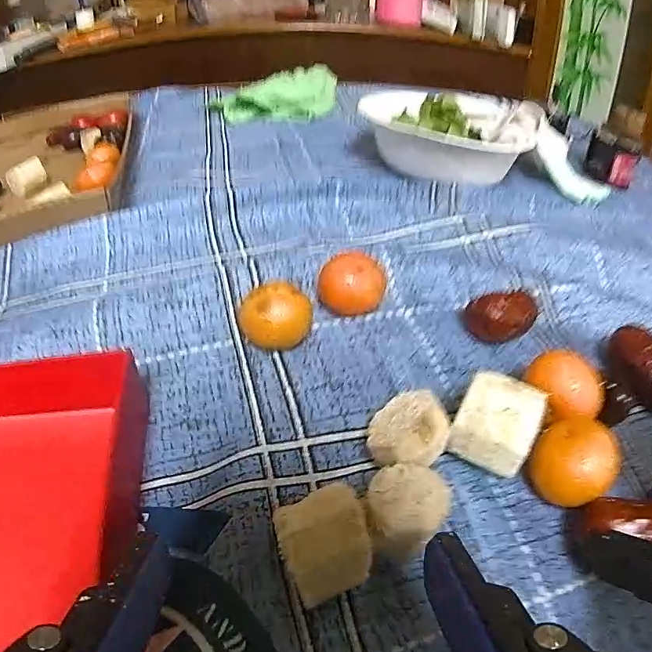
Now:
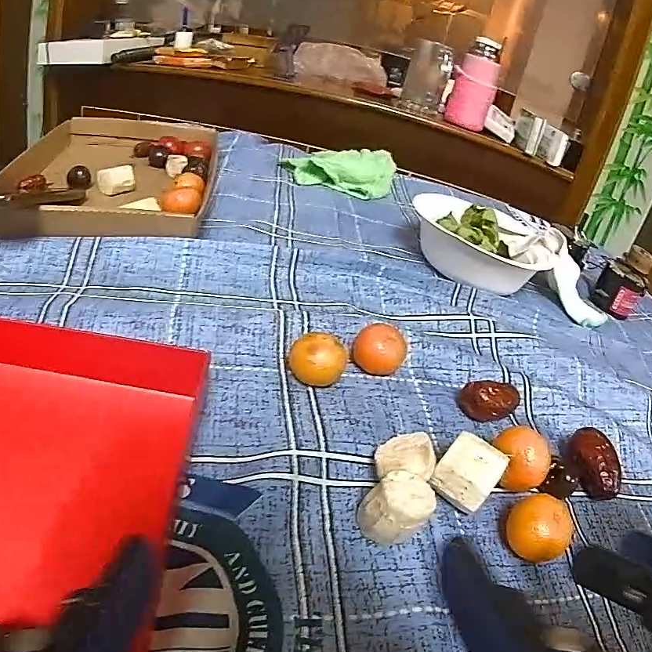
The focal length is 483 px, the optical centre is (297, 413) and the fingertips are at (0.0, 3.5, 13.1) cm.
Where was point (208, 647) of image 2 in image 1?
out of view
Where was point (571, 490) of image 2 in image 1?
[627, 409]
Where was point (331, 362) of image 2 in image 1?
[289, 316]
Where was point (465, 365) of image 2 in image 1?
[463, 278]
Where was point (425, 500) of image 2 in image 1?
[446, 473]
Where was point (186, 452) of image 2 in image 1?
[128, 478]
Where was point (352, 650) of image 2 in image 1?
out of view
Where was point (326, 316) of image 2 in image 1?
[279, 260]
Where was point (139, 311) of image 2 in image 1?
[58, 317]
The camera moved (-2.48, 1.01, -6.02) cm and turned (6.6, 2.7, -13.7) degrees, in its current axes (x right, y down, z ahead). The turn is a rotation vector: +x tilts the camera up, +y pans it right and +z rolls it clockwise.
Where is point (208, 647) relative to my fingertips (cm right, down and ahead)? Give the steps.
Match in image 1: out of view, so can't triangulate
Depth ≈ 16.9 cm
Right of the camera ≈ -3.4 cm
Down from the camera ≈ 9.1 cm
Offset = (right, down, depth) - fingertips = (-3.4, 9.1, 16.9) - (0.0, 3.5, 13.1) = (-3.4, 5.6, 3.8) cm
Between the fingers? no
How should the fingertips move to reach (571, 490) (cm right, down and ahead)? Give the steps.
Match in image 1: (627, 409)
Lens distortion: significant, but it mostly cancels in the depth
Without the rotation = (627, 409) rotated by (-6.6, -2.7, 13.7) degrees = (585, 538)
Parallax in y = 538 - 490 = 48 px
Pixels from centre = 538 - 413 = 125 px
Depth = (focal length * move down - pixels from centre * move ahead) / parallax = (483 * 1.01 - 125 * (-6.02)) / 48 = (487.83 - (-752.5)) / 48 = 1240.33 / 48 = 25.8 cm
Right of the camera ≈ 16.8 cm
Down from the camera ≈ 4.7 cm
Offset = (right, down, depth) - fingertips = (16.8, 4.7, 25.8) - (0.0, 3.5, 13.1) = (16.8, 1.2, 12.7) cm
Between the fingers? no
